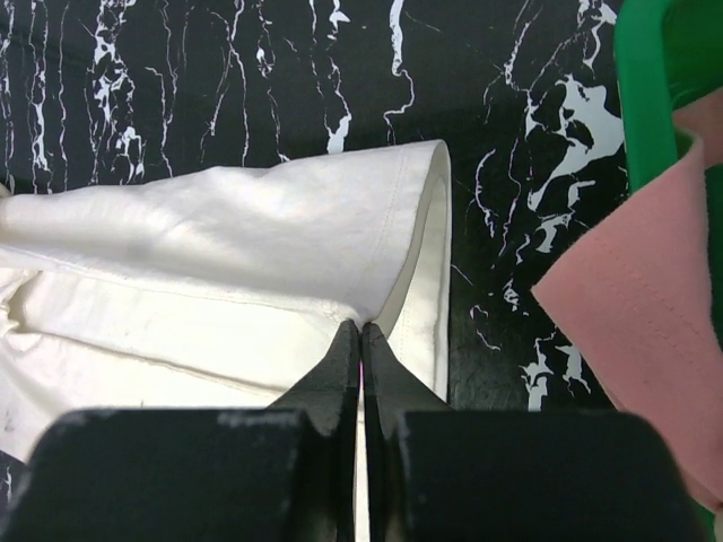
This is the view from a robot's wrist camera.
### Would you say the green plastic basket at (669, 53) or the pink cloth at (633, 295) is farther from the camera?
green plastic basket

